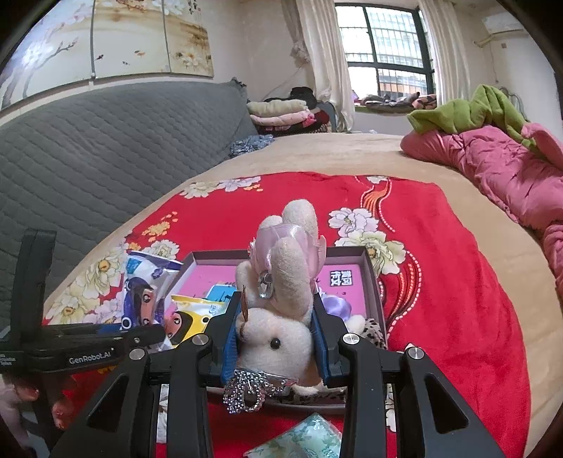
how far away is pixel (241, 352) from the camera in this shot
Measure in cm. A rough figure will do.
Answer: 9 cm.
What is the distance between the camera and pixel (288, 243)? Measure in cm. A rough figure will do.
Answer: 10 cm.
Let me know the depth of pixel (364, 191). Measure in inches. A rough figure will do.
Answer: 20 in.
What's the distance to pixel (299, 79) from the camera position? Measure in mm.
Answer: 2131 mm.
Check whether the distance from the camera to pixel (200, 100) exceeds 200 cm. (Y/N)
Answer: N.
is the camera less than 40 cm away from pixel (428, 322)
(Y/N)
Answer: Y.
